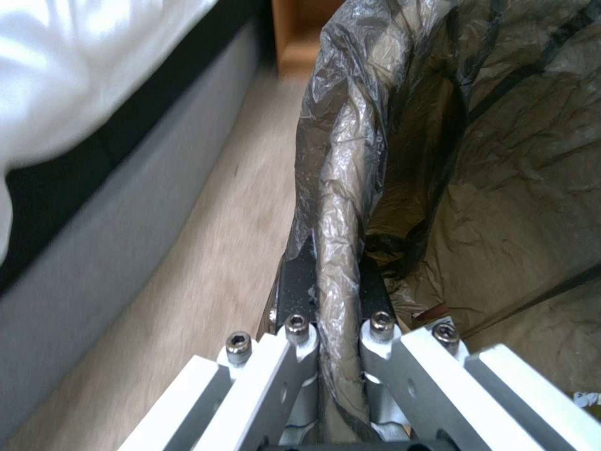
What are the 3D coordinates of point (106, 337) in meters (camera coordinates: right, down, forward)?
(-0.412, 0.176, 0.648)

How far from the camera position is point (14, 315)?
50.2 cm

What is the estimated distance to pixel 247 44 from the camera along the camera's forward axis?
1.113m

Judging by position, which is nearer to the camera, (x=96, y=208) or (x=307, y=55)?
(x=96, y=208)

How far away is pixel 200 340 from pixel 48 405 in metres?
0.292

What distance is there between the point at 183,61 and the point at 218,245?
33.9 centimetres

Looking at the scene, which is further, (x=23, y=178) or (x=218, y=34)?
(x=218, y=34)

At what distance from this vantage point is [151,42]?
1.908 feet

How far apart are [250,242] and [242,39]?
1.967ft

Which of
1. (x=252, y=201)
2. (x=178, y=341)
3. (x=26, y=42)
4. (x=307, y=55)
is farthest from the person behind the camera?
(x=307, y=55)

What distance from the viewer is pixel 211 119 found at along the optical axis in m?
0.878

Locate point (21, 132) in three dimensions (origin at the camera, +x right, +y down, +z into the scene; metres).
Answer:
(-0.373, -0.095, 0.407)

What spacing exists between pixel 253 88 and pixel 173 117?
494 mm

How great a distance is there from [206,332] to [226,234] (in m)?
0.203

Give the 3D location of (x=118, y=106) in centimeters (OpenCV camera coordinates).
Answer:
(-35.1, -17.3, 58.7)

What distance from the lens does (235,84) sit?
3.381 feet

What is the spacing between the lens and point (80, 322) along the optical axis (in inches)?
23.67

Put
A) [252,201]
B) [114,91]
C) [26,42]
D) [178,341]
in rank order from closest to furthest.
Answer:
1. [26,42]
2. [114,91]
3. [178,341]
4. [252,201]

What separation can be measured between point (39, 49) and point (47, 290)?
0.303 m

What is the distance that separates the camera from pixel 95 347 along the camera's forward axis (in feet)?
2.094

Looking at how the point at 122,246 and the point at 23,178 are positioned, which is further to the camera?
the point at 122,246

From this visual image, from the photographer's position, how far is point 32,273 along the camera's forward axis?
50.5cm

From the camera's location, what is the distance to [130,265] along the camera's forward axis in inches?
25.96
